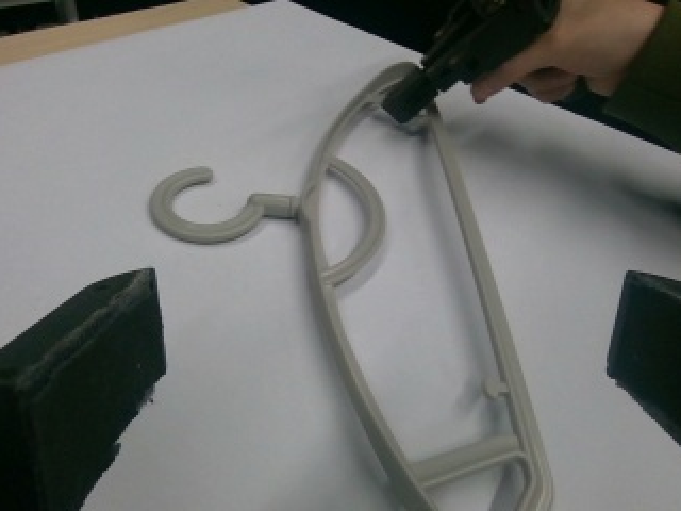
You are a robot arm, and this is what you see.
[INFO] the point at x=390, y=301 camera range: 0.252 metres
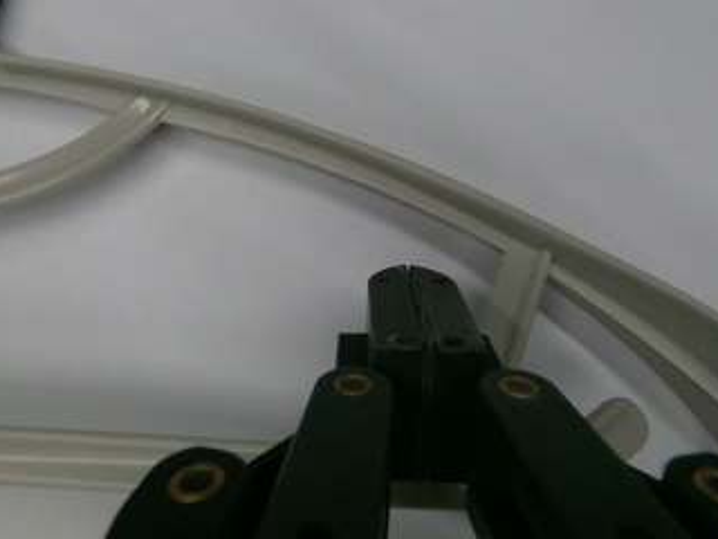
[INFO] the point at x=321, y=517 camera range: 0.047 metres
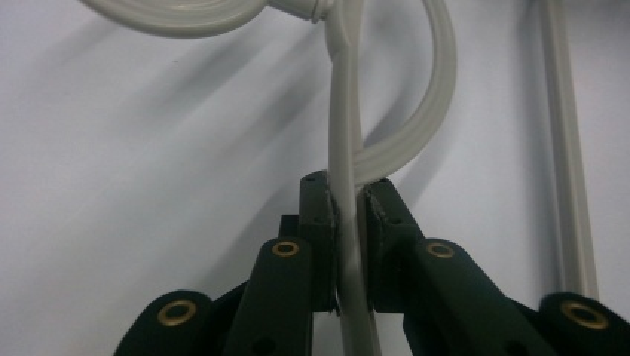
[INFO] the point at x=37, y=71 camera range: 0.145 metres
